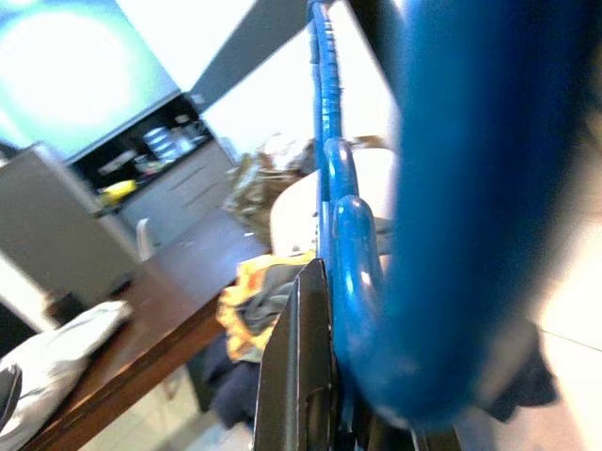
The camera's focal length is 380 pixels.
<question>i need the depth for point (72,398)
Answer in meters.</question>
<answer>0.676 metres</answer>
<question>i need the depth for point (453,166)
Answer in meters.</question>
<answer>0.043 metres</answer>
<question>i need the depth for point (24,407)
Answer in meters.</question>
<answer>0.618 metres</answer>
